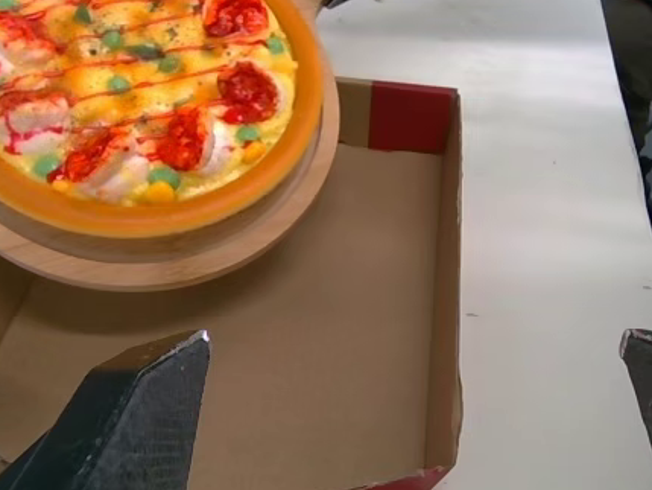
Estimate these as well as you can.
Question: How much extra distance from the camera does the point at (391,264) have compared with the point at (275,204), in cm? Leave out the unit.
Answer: 4.5

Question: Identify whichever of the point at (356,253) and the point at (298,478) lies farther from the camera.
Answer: point at (356,253)

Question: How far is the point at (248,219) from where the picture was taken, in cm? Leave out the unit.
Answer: 25.0

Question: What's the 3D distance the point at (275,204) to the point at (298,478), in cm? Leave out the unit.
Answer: 11.4

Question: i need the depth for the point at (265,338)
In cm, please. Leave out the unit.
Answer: 27.6

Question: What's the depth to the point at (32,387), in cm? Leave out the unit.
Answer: 26.6

